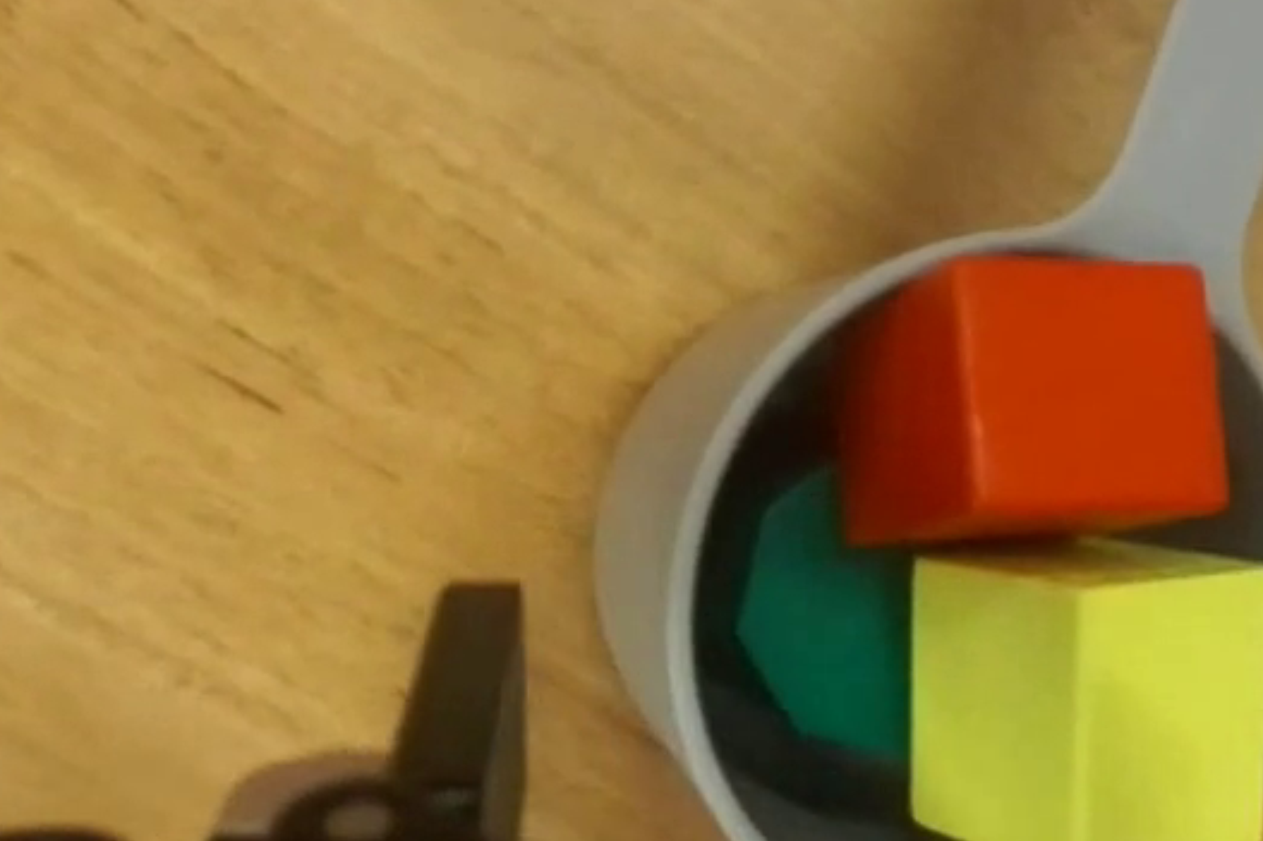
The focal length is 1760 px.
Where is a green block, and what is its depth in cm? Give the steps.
Pixel: (818, 593)
Edge pixels: (823, 740), (827, 469)
Apparent size = sqrt((827 - 823)^2 + (740 - 469)^2) = 271 px
Actual size ≈ 3.4 cm
Depth = focal length * actual size / apparent size = 1760 * 3.4 / 271 = 22.1 cm
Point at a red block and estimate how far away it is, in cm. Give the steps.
Pixel: (1031, 365)
Edge pixels: (840, 406), (1216, 384)
Apparent size = sqrt((1216 - 840)^2 + (406 - 384)^2) = 377 px
Actual size ≈ 4.2 cm
Depth = focal length * actual size / apparent size = 1760 * 4.2 / 377 = 19.6 cm
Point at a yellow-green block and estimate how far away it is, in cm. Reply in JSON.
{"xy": [1096, 640], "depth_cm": 19.5}
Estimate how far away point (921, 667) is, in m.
0.215
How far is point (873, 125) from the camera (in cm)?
25.8
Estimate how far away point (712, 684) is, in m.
0.224
